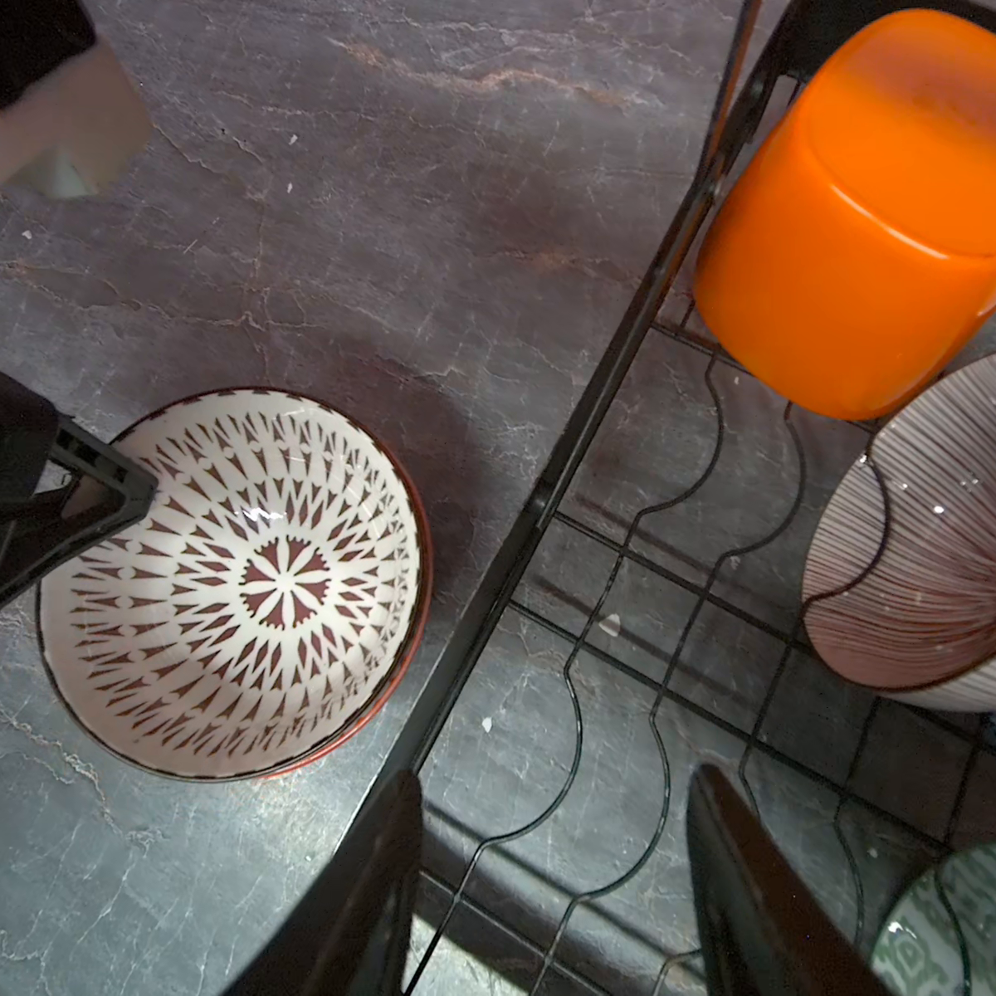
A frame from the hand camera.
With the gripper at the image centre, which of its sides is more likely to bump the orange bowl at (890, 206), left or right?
Right.
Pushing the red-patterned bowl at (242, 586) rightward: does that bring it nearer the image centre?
Yes.
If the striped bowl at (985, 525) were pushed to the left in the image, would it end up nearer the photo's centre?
Yes.
